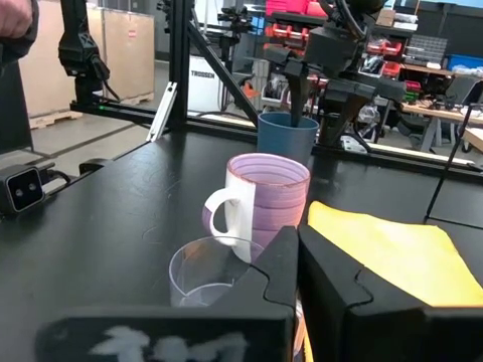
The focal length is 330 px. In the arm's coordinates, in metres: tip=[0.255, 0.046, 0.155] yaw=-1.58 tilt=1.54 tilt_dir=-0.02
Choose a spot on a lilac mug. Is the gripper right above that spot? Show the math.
Lilac mug: at (263, 195)
Spot straight below the gripper: below the picture
Error right in the picture ≈ -0.002 m
Error up in the picture ≈ 0.183 m
Picture right, in the arm's axes = (cos(yaw), sin(yaw)) = (cos(-1.58), sin(-1.58)) = (-0.009, -1.000)
Picture up, in the arm's axes = (-sin(yaw), cos(yaw)) = (1.000, -0.009)
Move = error right × picture right + error up × picture up = -0.002 × (-0.009, -1.000) + 0.183 × (1.000, -0.009) = (0.183, 0.000) m
Goal = tip + move = (0.255, 0.046) + (0.183, 0.000) = (0.438, 0.046) m
Distance to move = √(0.183² + 0.000²) = 0.183 m
Lined up (within 0.02 m)? 0.183 ≥ 0.02, so no
